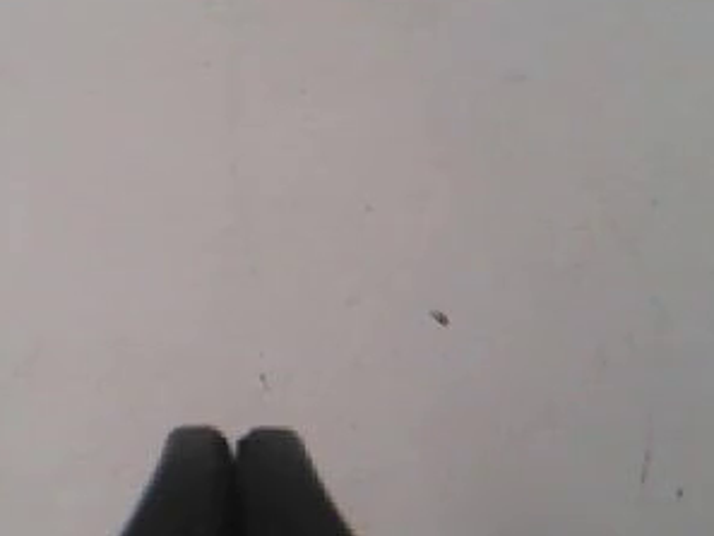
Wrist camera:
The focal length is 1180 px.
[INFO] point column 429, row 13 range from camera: 35 cm
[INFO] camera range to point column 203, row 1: 36 cm
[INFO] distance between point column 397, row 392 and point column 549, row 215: 6 cm
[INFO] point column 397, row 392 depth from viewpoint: 27 cm
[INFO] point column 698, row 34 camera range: 33 cm
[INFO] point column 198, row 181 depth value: 31 cm
